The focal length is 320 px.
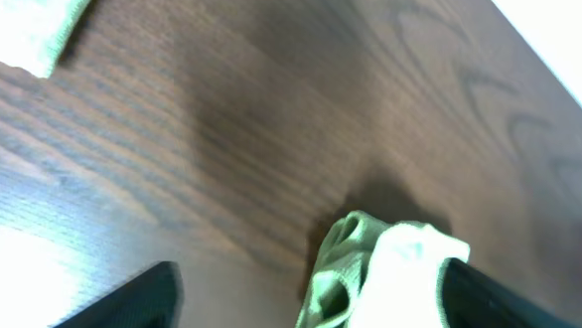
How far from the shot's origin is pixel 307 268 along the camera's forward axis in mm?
260

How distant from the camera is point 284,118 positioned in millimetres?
248

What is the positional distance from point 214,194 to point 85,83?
0.337 feet

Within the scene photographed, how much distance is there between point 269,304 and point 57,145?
17.8 centimetres

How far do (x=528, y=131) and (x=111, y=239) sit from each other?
446 millimetres

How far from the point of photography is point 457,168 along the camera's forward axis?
32.8cm

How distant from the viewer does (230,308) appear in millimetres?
236

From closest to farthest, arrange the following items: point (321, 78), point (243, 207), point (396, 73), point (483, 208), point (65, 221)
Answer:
point (65, 221)
point (243, 207)
point (321, 78)
point (396, 73)
point (483, 208)

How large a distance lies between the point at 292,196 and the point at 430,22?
21.9 centimetres

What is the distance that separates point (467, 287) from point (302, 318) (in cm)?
20.7

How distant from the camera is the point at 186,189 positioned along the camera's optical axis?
221 millimetres

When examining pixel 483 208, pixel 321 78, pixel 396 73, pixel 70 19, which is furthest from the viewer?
pixel 483 208

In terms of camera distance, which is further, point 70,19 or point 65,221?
point 65,221

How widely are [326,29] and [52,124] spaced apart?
0.659ft

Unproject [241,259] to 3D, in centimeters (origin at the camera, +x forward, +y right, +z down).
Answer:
(23.8, -3.6, 7.0)

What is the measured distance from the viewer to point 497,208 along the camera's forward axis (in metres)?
0.357

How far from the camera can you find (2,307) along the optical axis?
18.4 centimetres

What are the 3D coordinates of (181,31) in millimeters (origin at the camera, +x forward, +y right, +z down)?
(216, -73, -88)

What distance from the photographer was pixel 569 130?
41.6 centimetres

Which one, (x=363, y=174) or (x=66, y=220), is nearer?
(x=66, y=220)

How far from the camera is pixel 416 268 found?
245mm

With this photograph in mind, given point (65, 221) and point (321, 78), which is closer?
point (65, 221)

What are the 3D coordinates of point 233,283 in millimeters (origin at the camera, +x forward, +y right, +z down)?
(236, -41, 87)
